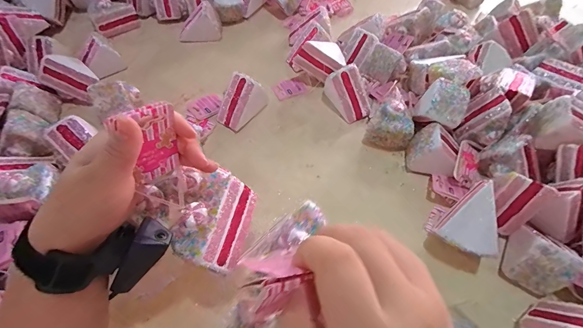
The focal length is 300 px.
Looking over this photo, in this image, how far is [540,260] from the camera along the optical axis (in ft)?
1.11

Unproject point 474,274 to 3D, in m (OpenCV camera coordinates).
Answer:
(0.233, 0.140, 0.381)

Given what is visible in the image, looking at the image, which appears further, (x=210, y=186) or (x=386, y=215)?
(x=386, y=215)

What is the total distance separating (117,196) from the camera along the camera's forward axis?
0.21 metres

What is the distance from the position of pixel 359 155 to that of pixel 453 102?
0.15 m

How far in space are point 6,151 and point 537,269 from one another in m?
0.71

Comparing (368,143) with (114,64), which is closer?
(368,143)

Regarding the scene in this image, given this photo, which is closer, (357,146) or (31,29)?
(357,146)

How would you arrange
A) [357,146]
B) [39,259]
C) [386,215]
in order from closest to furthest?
[39,259], [386,215], [357,146]

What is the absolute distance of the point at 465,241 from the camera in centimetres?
34.8

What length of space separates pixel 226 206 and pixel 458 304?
30.3 cm

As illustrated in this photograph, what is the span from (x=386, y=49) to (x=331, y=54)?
0.335ft

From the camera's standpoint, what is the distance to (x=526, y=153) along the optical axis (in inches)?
16.60

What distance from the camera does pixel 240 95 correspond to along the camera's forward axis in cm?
49.4

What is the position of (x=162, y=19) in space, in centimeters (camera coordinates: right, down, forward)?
(-29.0, -32.3, 66.8)

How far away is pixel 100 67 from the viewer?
55.6 cm

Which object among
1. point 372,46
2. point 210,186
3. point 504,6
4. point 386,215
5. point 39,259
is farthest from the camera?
point 504,6

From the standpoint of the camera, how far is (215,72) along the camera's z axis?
2.017 ft

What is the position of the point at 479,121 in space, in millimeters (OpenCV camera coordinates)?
(281, -64, 448)

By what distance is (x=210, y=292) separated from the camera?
1.181 ft

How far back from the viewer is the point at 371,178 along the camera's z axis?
18.00 inches

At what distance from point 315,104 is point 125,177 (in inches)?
15.64

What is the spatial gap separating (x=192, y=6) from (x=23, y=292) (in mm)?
633
